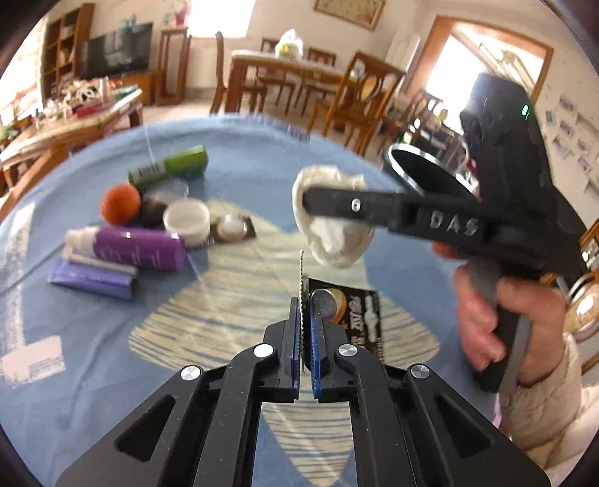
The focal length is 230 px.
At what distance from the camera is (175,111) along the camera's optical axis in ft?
6.634

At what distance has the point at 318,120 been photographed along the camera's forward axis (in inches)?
93.56

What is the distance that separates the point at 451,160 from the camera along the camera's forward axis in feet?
8.159

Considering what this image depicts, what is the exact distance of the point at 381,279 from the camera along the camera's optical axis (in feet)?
0.638

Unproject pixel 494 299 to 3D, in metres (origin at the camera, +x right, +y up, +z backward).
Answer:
(0.128, -0.031, -0.110)

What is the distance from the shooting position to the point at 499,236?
78 mm

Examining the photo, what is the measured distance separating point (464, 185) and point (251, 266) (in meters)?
0.521

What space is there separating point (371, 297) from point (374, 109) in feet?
6.201

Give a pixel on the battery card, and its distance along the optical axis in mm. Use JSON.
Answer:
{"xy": [352, 315], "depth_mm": 165}

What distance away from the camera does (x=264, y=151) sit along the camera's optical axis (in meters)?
0.280

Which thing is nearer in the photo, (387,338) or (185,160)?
(387,338)

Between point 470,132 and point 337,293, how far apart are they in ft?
0.500

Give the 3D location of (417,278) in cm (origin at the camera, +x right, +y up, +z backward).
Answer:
(11.3, -2.6, -20.4)

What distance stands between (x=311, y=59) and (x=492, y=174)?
3.472m

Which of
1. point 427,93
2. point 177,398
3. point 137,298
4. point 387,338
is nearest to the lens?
point 177,398

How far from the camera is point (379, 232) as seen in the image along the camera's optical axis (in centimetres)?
23.3

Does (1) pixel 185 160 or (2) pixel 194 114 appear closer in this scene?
(1) pixel 185 160

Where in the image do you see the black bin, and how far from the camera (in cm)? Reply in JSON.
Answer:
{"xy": [427, 176], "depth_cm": 46.8}

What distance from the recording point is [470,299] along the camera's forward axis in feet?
0.409
